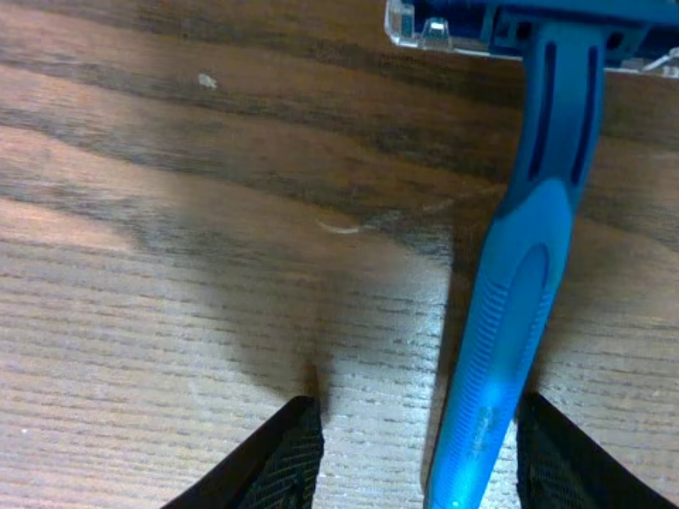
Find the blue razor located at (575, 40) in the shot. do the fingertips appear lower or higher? The fingertips are lower in the shot.
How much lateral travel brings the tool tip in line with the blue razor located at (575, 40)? Something like 2.0 cm right.
